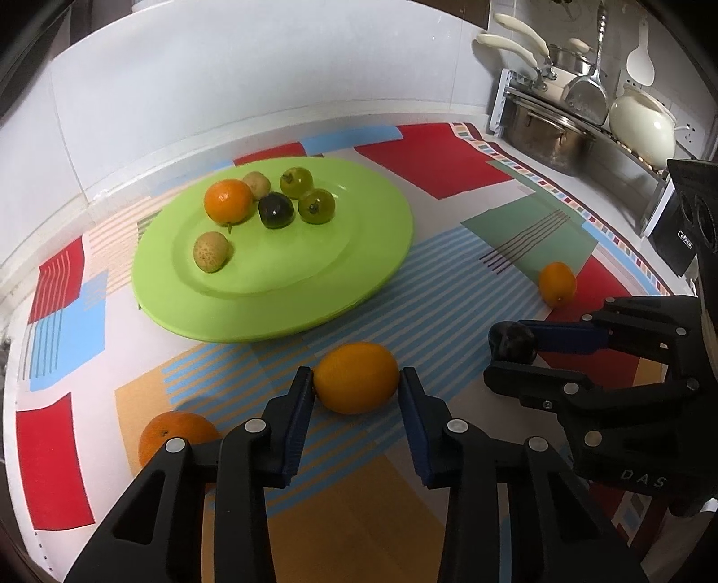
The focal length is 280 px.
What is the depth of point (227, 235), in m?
0.195
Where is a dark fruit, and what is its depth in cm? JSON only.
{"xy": [275, 207], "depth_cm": 18.7}
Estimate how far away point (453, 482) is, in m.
0.064
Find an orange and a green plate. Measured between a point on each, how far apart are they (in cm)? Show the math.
Orange: pixel (357, 377), depth: about 10.6 cm
Green plate: pixel (287, 280), depth: about 16.8 cm
Offset across the image: about 6.1 cm
Depth offset = 16.8 - 10.6 = 6.2 cm
Total distance = sqrt(offset across the image^2 + depth offset^2) = sqrt(6.1^2 + 6.2^2) = 8.7 cm
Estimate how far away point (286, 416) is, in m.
0.084
